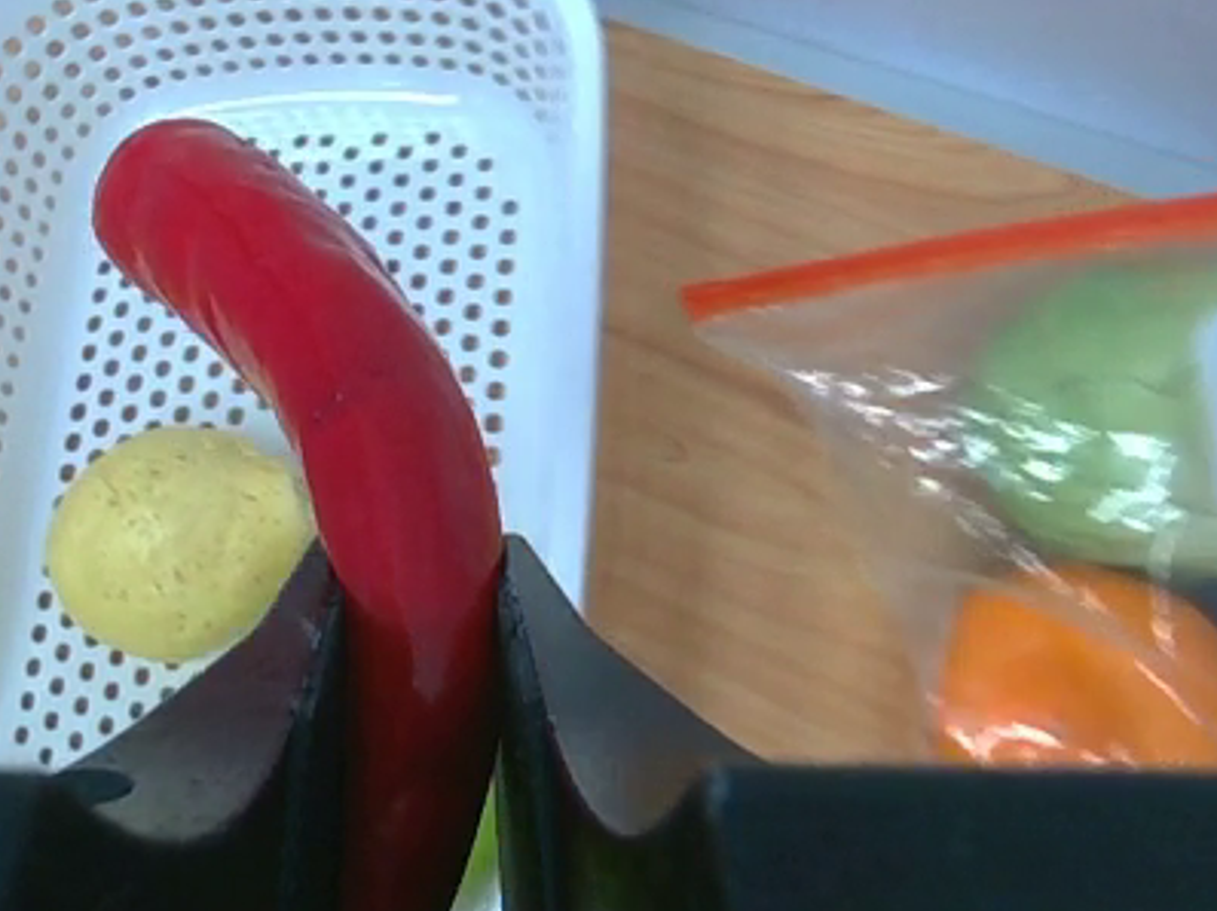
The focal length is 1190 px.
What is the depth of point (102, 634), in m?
0.371
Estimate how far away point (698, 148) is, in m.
0.439
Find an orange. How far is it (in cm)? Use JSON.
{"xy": [1077, 667], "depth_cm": 30.3}
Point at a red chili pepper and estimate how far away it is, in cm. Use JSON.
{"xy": [328, 377], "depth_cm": 12.7}
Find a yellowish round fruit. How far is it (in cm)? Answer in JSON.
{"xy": [181, 542], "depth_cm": 35.5}
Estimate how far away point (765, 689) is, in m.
0.378
